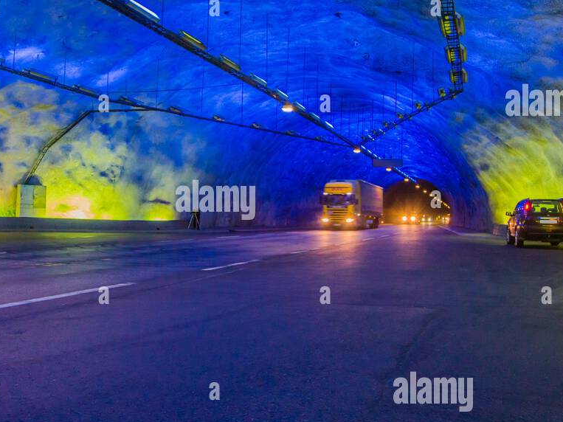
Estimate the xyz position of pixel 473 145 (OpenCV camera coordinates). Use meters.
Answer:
(11.81, -4.02, 40.84)

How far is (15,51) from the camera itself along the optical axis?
976 inches

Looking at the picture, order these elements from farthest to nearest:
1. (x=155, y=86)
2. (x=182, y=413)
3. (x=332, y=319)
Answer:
1. (x=155, y=86)
2. (x=332, y=319)
3. (x=182, y=413)

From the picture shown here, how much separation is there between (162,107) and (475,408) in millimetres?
32095

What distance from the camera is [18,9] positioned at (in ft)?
70.0

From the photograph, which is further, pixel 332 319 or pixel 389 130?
pixel 389 130

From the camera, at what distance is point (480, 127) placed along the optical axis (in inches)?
1424

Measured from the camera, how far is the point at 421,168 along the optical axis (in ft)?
224

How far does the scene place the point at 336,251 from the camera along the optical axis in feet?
70.4

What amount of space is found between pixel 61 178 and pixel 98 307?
94.6 feet

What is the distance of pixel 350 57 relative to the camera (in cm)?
2977

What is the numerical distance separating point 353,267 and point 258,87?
13.7m

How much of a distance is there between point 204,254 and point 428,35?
12728 mm

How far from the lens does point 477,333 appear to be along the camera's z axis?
7.12 m

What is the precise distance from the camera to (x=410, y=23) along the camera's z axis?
936 inches

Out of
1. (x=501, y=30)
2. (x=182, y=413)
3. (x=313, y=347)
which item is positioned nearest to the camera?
(x=182, y=413)

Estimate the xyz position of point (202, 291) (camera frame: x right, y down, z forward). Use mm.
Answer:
(-1258, 1286, 9897)

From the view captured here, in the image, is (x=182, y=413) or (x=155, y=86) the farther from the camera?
(x=155, y=86)

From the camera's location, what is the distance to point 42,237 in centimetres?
2653

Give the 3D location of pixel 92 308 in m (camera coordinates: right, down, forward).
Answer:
(-2.43, 1.25, 7.88)

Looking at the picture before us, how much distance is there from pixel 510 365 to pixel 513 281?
7.66 meters

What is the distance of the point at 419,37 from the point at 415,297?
1762cm

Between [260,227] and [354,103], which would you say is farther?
[260,227]
